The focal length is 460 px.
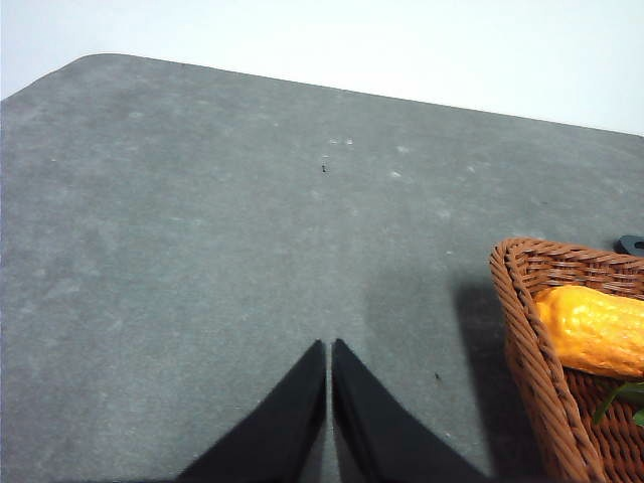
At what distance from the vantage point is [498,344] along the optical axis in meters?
0.30

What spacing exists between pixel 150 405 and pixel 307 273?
0.14m

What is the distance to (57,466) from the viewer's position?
0.20 meters

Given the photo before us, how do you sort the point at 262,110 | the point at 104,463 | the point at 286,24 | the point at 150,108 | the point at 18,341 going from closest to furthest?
the point at 104,463
the point at 18,341
the point at 150,108
the point at 262,110
the point at 286,24

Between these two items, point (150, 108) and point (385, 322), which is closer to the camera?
point (385, 322)

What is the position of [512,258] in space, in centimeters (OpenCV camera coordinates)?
(10.5, 1.0, 27.0)

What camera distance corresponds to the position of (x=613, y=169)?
0.61 m

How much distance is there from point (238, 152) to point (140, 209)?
5.57 inches

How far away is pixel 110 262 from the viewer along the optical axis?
0.31m

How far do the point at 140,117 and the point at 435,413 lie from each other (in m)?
0.43

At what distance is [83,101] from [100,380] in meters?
0.40

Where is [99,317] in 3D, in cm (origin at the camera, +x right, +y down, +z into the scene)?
(-13.8, 4.5, 26.8)

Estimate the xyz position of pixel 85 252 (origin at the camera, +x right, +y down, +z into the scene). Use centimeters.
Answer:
(-16.9, 0.8, 31.2)

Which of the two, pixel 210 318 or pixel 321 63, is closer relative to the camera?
pixel 210 318

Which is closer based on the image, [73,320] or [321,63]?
[73,320]

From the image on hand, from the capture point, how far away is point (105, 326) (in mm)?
264

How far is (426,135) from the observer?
23.87 inches

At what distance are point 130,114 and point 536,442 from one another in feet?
1.61

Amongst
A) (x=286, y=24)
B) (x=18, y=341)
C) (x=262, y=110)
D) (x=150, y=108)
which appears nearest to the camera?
(x=18, y=341)

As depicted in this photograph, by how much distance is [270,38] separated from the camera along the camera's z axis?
0.67 metres

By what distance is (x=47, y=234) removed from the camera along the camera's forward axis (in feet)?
1.05

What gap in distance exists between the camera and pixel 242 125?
535 millimetres

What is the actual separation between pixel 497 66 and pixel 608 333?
1.825ft
